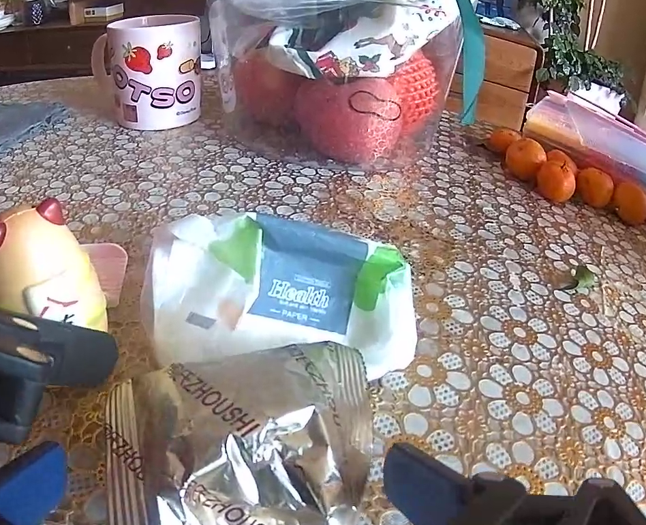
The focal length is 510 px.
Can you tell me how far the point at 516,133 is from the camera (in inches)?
16.88

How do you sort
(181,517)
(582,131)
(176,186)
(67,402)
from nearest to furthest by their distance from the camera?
(181,517), (67,402), (176,186), (582,131)

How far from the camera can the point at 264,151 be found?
389 millimetres

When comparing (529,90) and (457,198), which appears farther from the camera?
(529,90)

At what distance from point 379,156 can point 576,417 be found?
0.231 metres

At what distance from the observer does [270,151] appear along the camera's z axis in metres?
0.389

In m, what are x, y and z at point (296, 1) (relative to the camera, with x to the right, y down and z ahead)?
(-0.012, -0.189, 0.335)

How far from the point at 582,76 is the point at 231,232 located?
1.524 meters

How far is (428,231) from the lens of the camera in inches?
12.50

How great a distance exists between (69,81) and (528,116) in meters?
0.520

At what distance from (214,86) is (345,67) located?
0.698 feet

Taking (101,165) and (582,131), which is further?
(582,131)

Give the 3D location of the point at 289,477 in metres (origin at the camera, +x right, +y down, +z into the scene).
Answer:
(-0.008, 0.057, 0.127)

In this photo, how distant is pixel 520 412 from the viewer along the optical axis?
20.6cm

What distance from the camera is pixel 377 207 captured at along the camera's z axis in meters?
0.334

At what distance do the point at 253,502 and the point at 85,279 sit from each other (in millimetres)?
99

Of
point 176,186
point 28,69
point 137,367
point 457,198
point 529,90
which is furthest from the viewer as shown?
point 28,69

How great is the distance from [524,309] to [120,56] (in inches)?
13.90

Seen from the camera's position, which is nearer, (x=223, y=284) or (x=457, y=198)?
(x=223, y=284)

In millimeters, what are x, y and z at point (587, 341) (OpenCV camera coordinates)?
(148, 38, 252)

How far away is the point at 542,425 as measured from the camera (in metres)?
0.201

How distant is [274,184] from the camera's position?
1.133ft

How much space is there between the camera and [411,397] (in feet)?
0.674
